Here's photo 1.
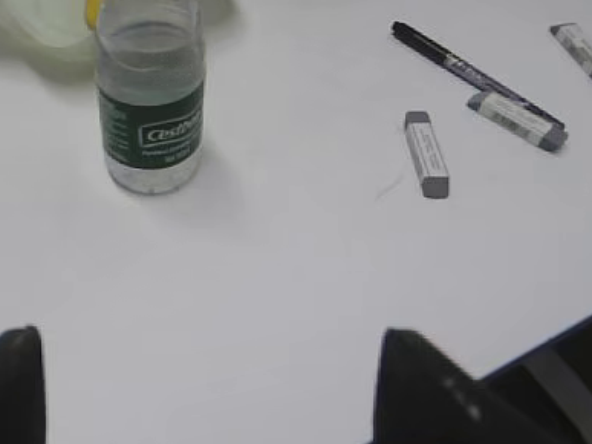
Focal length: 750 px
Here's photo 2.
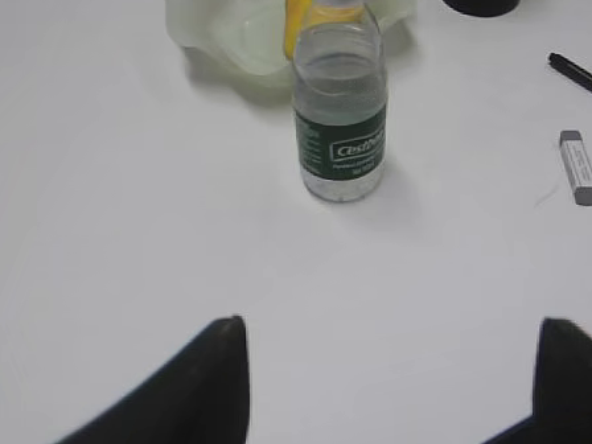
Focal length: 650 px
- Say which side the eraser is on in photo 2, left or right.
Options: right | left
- right
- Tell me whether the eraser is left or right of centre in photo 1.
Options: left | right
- right
